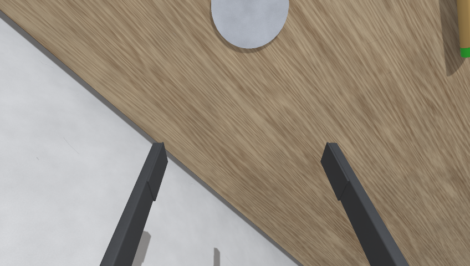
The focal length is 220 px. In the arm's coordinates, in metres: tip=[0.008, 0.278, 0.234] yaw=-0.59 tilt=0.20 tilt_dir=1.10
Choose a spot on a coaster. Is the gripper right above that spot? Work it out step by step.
Coaster: at (249, 20)
Where the gripper would land: (240, 77)
Offset right in the image: about 0.011 m
Offset up in the image: about 0.076 m
Image right, in the arm's axes = (cos(yaw), sin(yaw)) = (cos(-0.59), sin(-0.59)) = (0.831, -0.556)
Image up, in the arm's axes = (-sin(yaw), cos(yaw)) = (0.556, 0.831)
Move = offset right * image right + offset up * image up = 0.011 * (0.831, -0.556) + 0.076 * (0.556, 0.831) = (0.051, 0.057) m
Target = tip + move = (0.008, 0.278) + (0.051, 0.057) = (0.059, 0.335) m
Distance to move = sqrt(0.051^2 + 0.057^2) = 0.076 m
Lined up (within 0.02 m)? 0.076 >= 0.02, so no
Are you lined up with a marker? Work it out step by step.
Marker: at (464, 26)
Where the gripper would land: (240, 77)
Offset right in the image: about 0.285 m
Offset up in the image: about 0.070 m
Image right, in the arm's axes = (cos(yaw), sin(yaw)) = (cos(-0.59), sin(-0.59)) = (0.831, -0.556)
Image up, in the arm's axes = (-sin(yaw), cos(yaw)) = (0.556, 0.831)
Move = offset right * image right + offset up * image up = 0.285 * (0.831, -0.556) + 0.070 * (0.556, 0.831) = (0.276, -0.100) m
Target = tip + move = (0.008, 0.278) + (0.276, -0.100) = (0.284, 0.178) m
Distance to move = sqrt(0.276^2 + (-0.100)^2) = 0.294 m
Lined up (within 0.02 m)? 0.294 >= 0.02, so no
